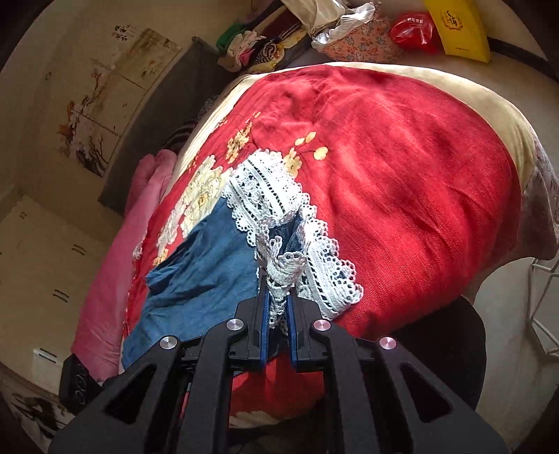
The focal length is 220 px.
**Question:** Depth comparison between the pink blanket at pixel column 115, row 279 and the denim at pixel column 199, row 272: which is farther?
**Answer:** The pink blanket

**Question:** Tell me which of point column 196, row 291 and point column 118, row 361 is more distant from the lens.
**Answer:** Point column 118, row 361

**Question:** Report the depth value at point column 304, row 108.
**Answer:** 25.9 centimeters

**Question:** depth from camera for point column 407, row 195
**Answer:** 12.1 centimeters

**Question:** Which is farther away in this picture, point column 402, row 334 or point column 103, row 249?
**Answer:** Point column 103, row 249

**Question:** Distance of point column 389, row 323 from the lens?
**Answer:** 10.7 centimeters

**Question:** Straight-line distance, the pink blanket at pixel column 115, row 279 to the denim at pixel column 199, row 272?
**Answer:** 78.2 centimeters

